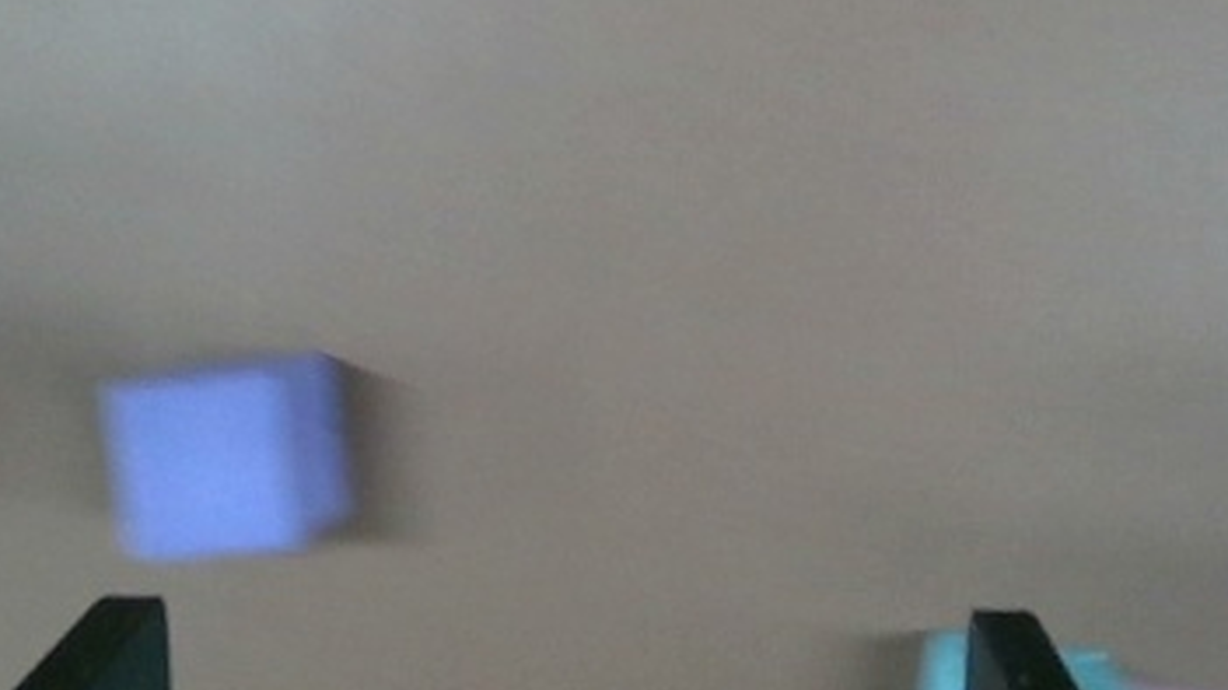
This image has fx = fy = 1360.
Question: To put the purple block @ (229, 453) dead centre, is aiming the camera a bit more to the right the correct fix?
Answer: no

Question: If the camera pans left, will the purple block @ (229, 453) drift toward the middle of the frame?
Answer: yes

